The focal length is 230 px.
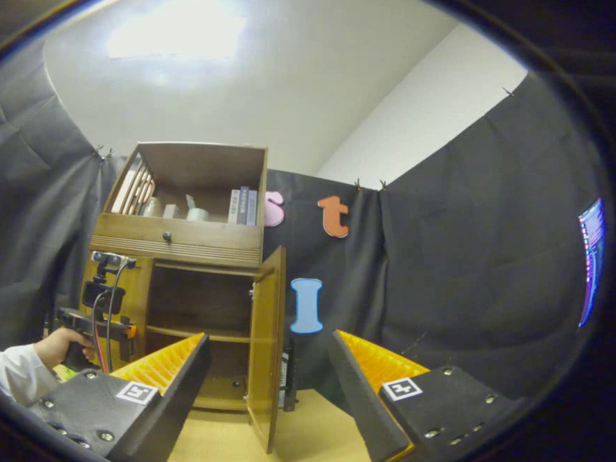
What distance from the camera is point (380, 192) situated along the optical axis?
1565 mm

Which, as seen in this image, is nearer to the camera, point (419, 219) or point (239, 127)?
point (419, 219)

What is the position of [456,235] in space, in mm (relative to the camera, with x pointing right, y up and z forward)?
(705, -13, 893)

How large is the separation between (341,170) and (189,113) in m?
1.804

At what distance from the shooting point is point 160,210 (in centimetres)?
96.1

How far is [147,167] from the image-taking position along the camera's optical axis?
35.08 inches

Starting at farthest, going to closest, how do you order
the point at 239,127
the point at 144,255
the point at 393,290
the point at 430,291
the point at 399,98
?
1. the point at 239,127
2. the point at 399,98
3. the point at 393,290
4. the point at 430,291
5. the point at 144,255

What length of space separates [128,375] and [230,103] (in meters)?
2.536

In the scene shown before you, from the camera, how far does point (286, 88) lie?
184.6 cm

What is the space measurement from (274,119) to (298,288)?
6.870 feet

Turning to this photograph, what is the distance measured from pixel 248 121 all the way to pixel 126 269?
226.9cm

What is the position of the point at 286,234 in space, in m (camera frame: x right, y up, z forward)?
(-0.115, -0.019, 1.192)

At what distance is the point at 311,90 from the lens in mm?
1908

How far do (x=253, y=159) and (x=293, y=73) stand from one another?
5.070ft

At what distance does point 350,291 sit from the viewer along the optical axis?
1149mm

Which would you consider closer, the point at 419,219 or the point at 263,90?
the point at 419,219

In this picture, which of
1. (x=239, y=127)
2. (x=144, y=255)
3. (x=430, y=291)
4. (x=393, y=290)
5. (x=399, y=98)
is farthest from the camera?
(x=239, y=127)

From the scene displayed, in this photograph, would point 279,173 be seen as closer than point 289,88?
Yes

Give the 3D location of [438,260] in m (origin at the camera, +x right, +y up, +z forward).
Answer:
(0.644, -0.147, 0.955)

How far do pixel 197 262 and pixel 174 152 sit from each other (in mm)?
677

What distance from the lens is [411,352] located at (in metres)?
0.859

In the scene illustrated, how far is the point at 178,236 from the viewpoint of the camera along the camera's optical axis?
0.594 metres

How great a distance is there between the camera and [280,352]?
1.016 ft
